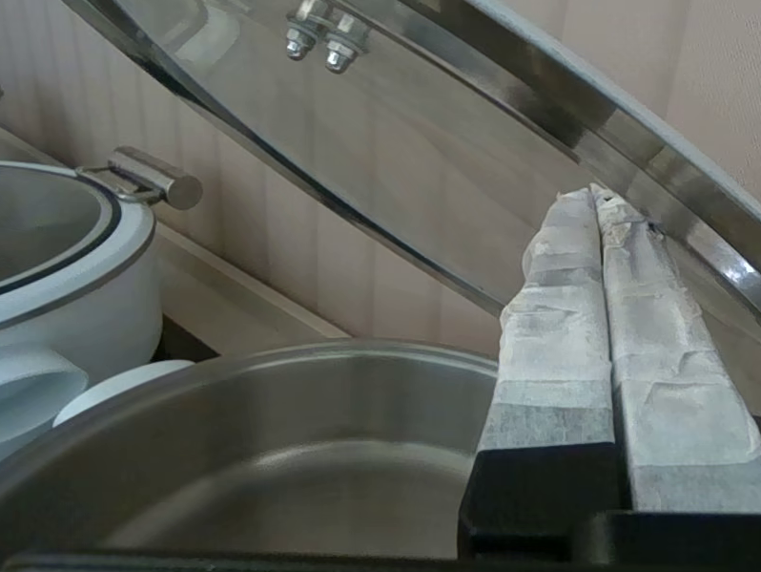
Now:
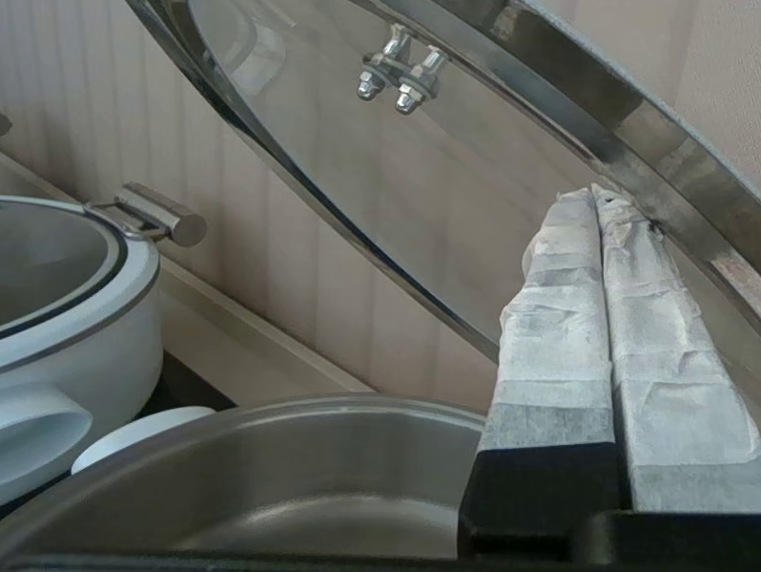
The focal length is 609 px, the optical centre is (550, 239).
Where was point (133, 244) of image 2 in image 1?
[126, 206]
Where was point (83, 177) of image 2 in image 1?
[77, 144]
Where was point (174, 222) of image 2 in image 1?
[169, 183]
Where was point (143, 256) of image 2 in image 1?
[137, 218]
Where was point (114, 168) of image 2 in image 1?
[109, 135]
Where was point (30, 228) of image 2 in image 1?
[23, 193]
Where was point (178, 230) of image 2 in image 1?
[173, 192]
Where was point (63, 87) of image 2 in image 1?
[54, 53]
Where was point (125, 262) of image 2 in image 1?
[119, 223]
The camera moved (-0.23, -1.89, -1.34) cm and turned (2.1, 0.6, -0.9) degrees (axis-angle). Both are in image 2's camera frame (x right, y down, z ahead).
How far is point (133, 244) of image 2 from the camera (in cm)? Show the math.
In image 1: (126, 206)
Lens distortion: too large to triangulate
Depth ≈ 51.8 cm
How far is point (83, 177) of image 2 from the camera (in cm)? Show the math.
In image 1: (77, 144)
Lens distortion: too large to triangulate
Depth ≈ 72.3 cm
